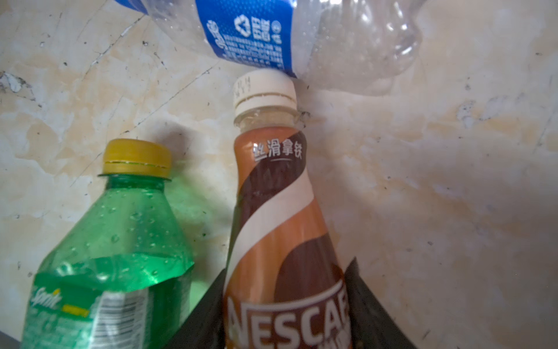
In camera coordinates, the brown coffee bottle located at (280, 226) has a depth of 73 millimetres.
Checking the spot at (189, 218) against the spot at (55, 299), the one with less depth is the spot at (55, 299).
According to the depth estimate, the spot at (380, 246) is 120 millimetres from the camera.
